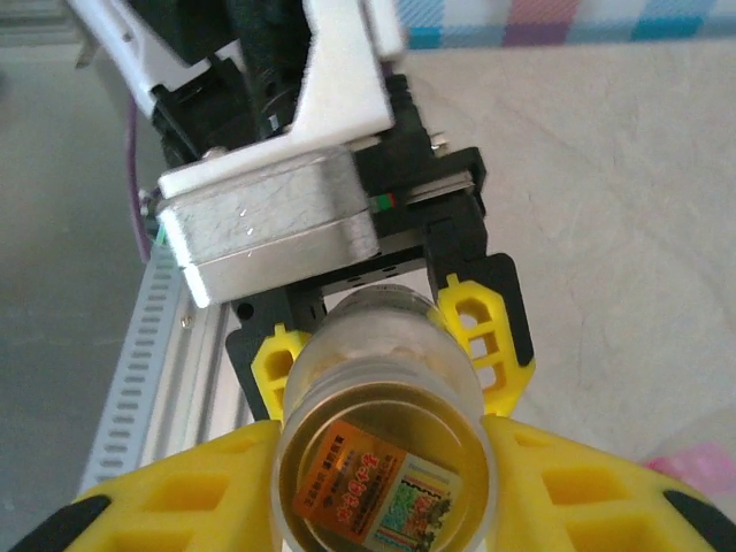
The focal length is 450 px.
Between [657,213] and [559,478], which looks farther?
[657,213]

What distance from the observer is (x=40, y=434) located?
1.177ft

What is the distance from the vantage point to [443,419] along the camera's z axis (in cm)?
7.0

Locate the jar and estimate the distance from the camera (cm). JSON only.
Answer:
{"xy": [380, 346], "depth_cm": 8.8}

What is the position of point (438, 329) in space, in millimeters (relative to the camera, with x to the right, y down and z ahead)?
(17, 11, 99)

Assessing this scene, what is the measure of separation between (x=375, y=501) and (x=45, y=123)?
644 mm

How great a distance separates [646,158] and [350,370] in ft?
1.657

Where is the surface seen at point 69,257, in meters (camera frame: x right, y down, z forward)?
(-0.288, -0.020, 0.440)

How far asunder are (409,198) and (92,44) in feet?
2.169

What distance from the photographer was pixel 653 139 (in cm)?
47.3

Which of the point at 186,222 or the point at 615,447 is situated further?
the point at 615,447

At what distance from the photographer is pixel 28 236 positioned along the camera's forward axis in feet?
1.493

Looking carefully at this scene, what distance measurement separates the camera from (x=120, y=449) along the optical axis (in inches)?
13.77

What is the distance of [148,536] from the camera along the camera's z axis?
0.057 m

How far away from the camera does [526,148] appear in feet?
1.565

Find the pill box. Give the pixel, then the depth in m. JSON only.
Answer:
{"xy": [696, 472], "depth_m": 0.318}

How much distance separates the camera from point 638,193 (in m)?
0.440

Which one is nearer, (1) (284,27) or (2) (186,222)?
(2) (186,222)

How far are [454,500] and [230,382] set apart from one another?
32.9 cm
